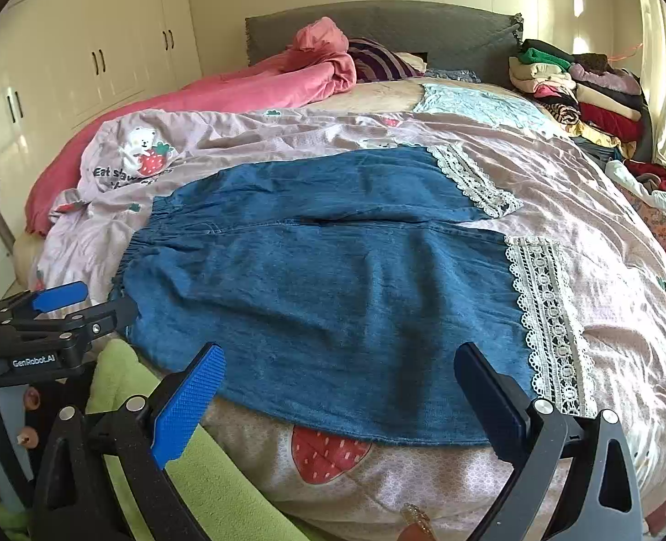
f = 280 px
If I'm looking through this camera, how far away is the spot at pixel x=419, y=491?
about 5.4 inches
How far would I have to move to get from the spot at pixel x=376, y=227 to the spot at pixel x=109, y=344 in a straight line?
about 11.0 inches
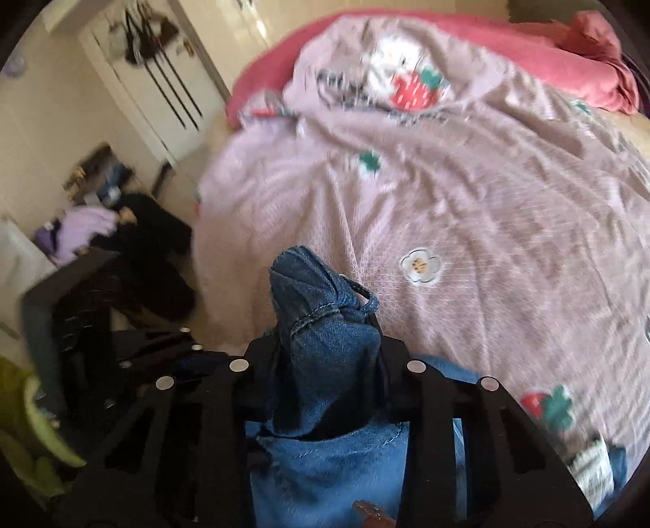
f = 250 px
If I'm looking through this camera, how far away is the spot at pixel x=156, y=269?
about 30.6 inches
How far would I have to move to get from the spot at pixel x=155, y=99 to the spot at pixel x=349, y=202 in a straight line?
about 103.1 inches
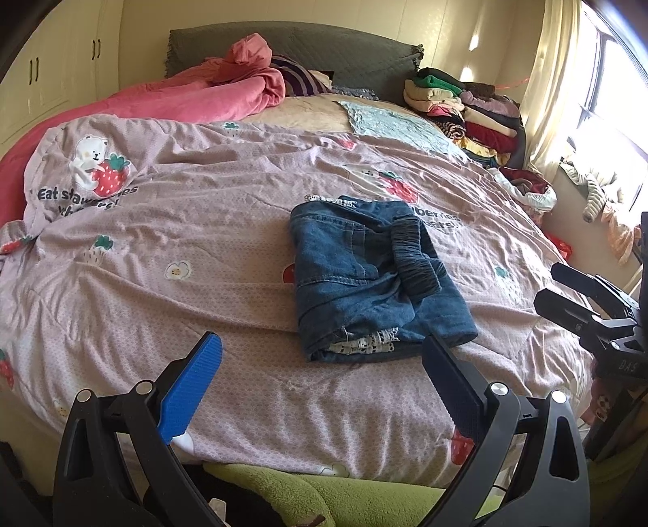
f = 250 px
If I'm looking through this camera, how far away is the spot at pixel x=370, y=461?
about 6.2 inches
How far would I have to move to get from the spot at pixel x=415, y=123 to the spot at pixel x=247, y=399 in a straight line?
about 54.5 inches
